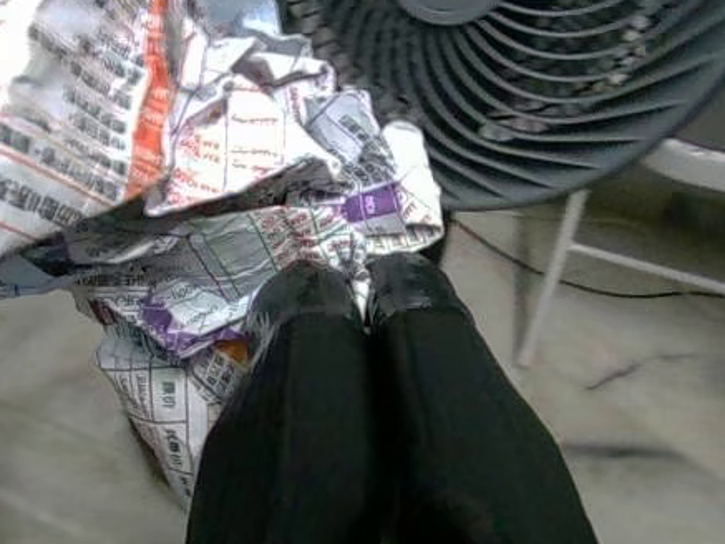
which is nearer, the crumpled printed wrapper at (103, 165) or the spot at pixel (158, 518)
The crumpled printed wrapper at (103, 165) is nearer the lens.
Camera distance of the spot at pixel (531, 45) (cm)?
It's about 31.2 cm away.
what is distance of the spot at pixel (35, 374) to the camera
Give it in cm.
Maybe 89.8 cm.
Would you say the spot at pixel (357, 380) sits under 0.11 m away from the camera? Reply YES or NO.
YES.
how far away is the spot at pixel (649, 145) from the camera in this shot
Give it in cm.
Its depth is about 31.3 cm.
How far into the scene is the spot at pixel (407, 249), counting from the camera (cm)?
About 11.3 cm.
